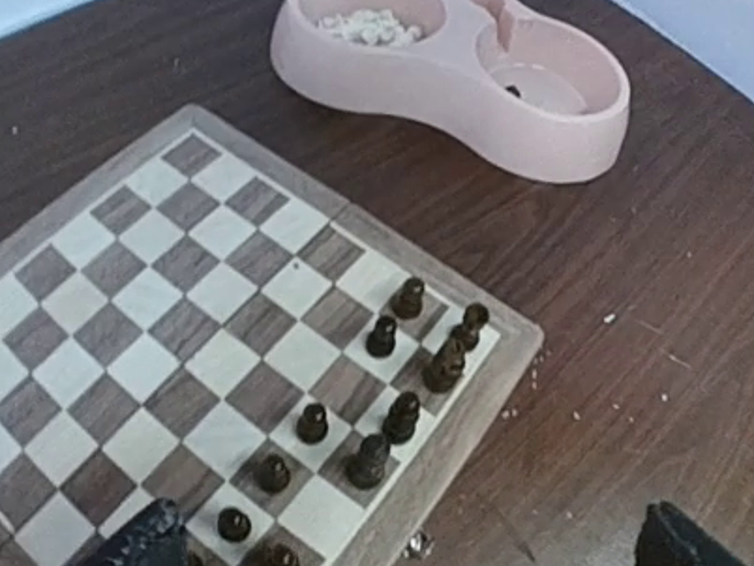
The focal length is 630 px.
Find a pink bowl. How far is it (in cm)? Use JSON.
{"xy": [430, 96], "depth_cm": 47.1}
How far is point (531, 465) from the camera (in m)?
0.328
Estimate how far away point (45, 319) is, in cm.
30.5
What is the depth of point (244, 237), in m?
0.363
